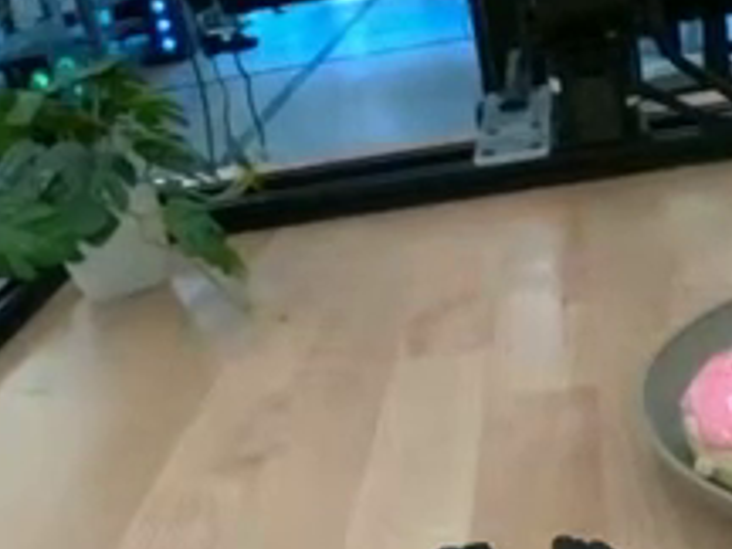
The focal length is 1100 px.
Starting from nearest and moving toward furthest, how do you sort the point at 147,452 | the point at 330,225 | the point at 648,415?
the point at 648,415, the point at 147,452, the point at 330,225

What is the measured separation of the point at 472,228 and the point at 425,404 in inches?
8.97

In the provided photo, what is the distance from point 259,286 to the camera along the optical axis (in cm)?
69.2

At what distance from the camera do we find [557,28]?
71.1cm

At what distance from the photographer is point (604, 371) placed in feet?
1.61

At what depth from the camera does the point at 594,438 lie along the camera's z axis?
0.44 meters

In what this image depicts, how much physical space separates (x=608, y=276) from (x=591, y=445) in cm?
17.4

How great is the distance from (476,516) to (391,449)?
7.2 centimetres

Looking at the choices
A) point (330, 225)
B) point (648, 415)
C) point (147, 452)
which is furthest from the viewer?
point (330, 225)

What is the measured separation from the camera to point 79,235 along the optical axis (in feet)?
2.20

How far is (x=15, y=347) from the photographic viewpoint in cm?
68.0

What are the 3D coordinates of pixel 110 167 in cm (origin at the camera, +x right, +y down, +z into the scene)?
(-15.5, -6.3, 68.4)

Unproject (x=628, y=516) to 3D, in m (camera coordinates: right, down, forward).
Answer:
(0.094, 0.087, 0.384)

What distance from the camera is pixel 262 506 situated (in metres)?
0.45

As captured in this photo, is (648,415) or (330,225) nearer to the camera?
(648,415)

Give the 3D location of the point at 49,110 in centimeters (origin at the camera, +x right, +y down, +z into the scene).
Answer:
(-19.7, -10.1, 70.5)

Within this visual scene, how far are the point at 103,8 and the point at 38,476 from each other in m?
4.00

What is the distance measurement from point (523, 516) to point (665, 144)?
0.40 metres

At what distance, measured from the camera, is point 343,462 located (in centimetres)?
46.5

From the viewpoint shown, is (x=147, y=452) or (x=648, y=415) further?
(x=147, y=452)

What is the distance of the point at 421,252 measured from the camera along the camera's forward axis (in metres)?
0.68

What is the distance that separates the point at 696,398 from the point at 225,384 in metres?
0.26
